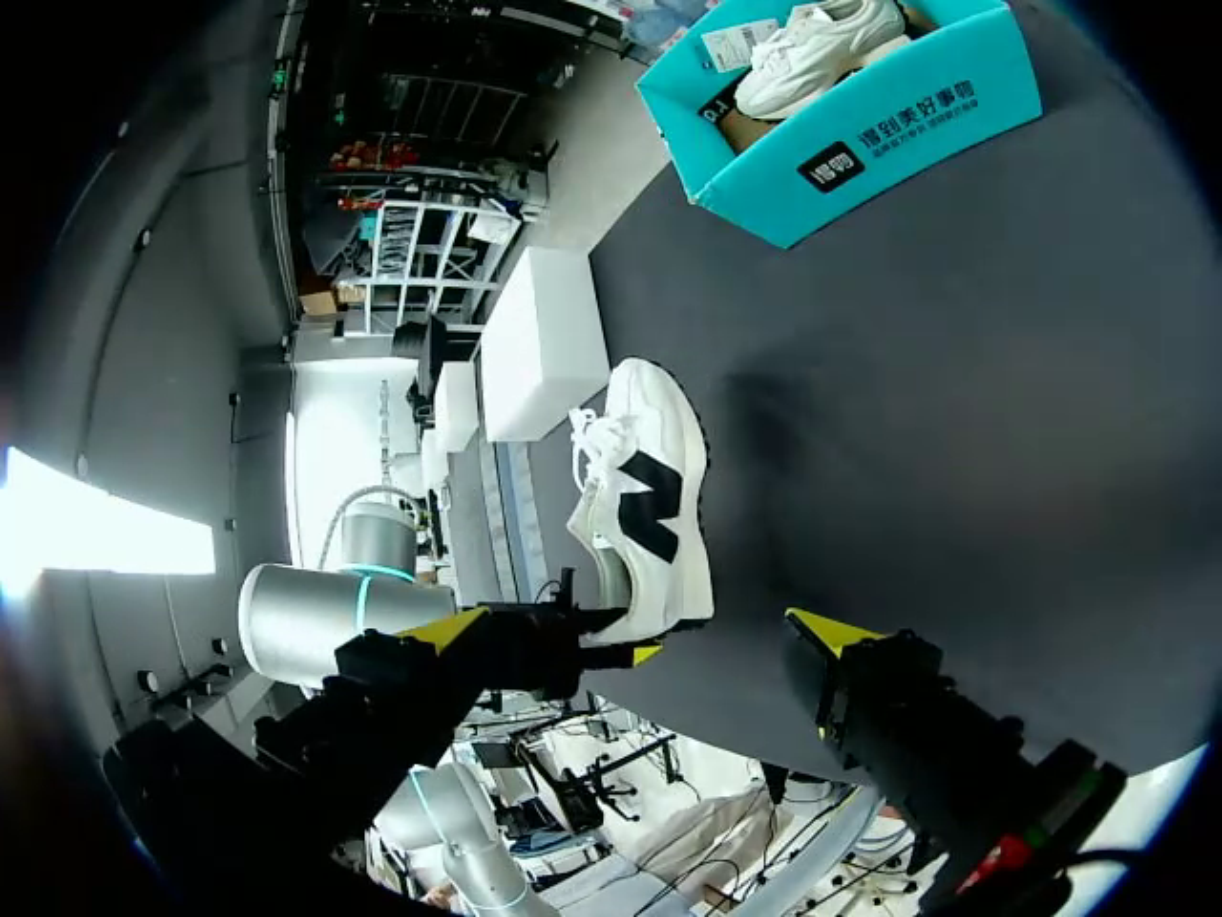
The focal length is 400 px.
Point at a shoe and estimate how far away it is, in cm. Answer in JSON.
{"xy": [642, 449], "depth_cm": 38.4}
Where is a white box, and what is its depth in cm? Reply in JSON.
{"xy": [545, 363], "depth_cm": 64.7}
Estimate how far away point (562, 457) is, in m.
0.919
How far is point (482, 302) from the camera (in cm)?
420.9
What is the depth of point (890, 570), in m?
0.342
